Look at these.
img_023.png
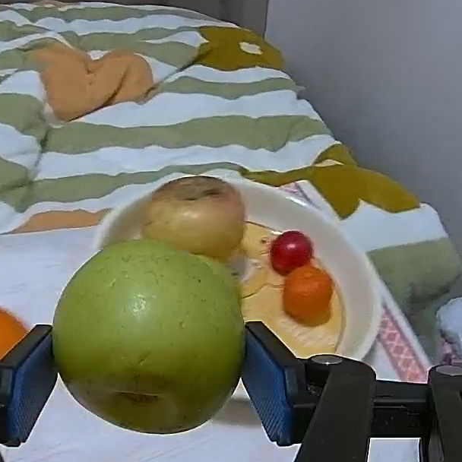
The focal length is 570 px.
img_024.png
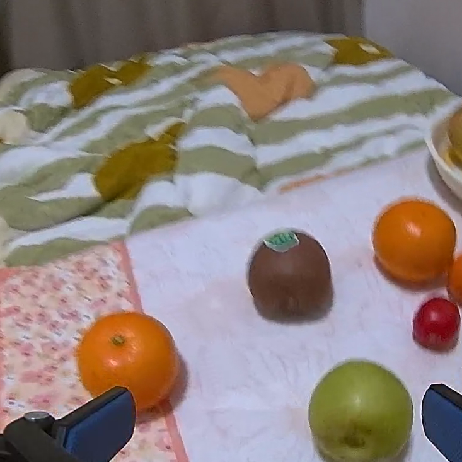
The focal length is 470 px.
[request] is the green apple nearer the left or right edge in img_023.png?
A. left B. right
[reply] A.
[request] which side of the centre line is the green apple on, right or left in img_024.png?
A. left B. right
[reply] B.
